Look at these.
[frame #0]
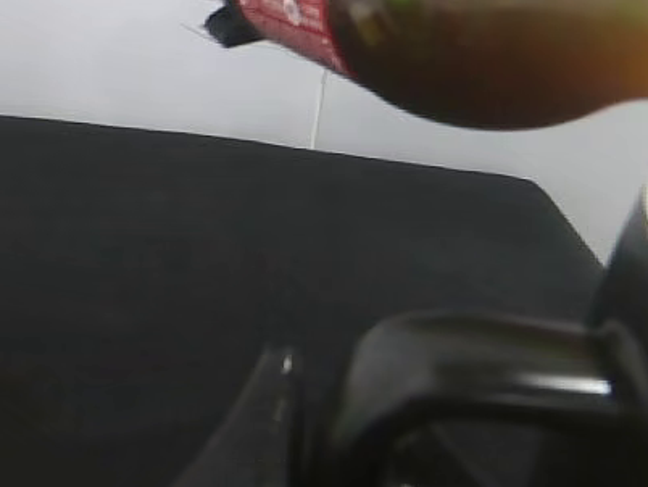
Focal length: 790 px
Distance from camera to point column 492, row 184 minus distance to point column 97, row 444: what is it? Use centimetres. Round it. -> 35cm.
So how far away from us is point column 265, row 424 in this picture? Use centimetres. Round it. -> 9cm.
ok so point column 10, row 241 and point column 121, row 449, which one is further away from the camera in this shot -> Point column 10, row 241.
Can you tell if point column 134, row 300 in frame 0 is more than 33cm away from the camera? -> Yep.
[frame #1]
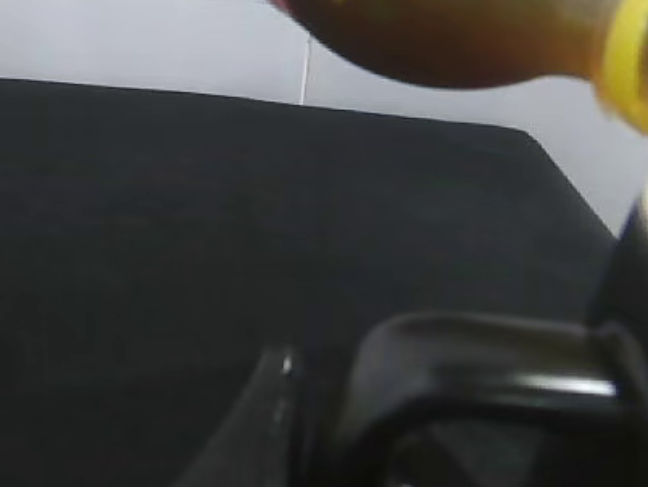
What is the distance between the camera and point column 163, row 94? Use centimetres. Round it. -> 66cm.
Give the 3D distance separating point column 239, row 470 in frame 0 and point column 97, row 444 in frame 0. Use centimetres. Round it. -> 27cm.
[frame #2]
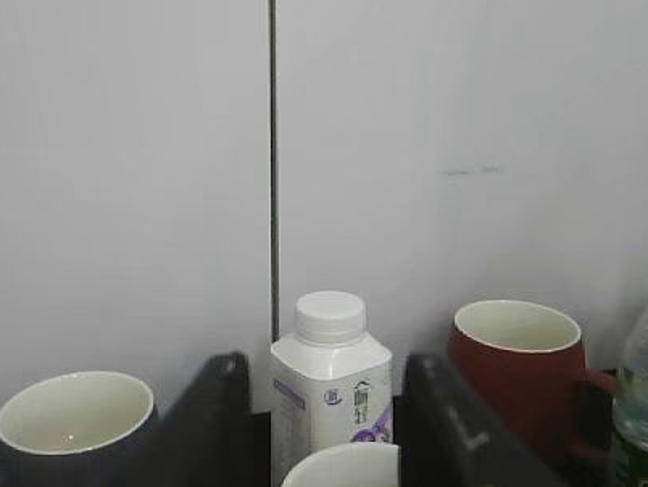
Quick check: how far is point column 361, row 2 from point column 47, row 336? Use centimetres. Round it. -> 29cm.
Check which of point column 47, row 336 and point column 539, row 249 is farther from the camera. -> Point column 539, row 249.
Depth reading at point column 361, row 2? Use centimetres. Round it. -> 49cm.
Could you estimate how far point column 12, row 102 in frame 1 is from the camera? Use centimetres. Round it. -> 60cm.
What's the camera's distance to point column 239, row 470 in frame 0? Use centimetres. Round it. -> 8cm.
